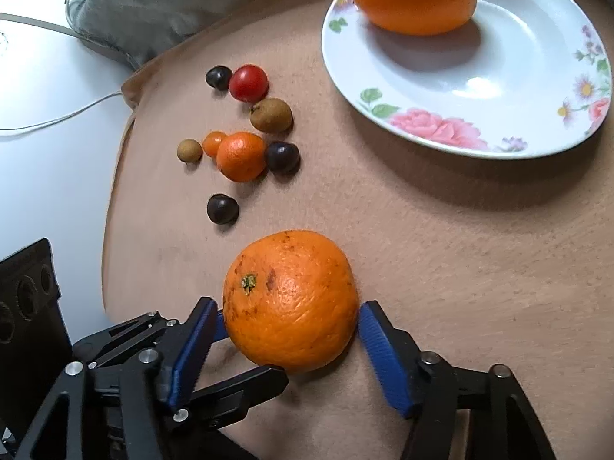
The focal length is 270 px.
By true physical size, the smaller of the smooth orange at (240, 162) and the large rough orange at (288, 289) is the smooth orange.
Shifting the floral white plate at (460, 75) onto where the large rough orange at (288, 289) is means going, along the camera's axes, 10 centimetres to the left, 11 centimetres down and 0 centimetres forward.
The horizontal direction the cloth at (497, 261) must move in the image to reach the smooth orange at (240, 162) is left.
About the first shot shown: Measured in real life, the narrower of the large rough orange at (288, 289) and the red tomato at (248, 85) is the red tomato.
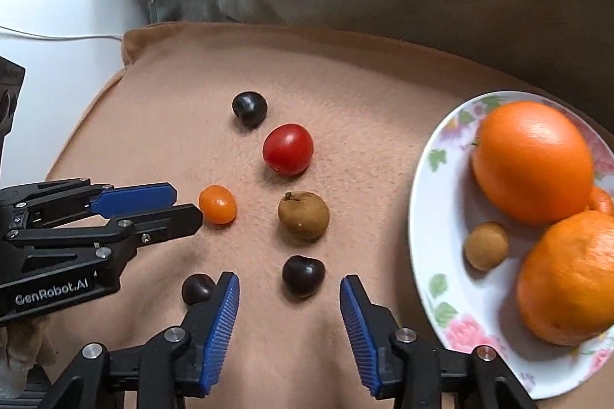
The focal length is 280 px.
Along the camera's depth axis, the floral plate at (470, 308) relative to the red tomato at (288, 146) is closer.
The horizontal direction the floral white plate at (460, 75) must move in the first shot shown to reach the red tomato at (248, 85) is left.
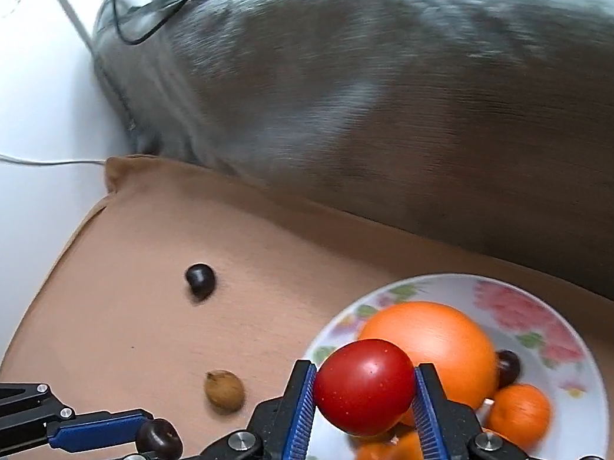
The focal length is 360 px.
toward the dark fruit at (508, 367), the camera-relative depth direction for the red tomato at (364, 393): farther
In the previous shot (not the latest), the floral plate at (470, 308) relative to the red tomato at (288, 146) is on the right.
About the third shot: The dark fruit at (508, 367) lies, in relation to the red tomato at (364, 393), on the right side of it in the image.
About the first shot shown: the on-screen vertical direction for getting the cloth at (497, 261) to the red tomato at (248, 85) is up
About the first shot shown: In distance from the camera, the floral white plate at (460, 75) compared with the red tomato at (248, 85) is closer.
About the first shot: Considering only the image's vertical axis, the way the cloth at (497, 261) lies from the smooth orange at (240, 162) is down.
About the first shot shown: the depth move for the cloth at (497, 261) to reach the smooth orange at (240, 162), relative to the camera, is farther
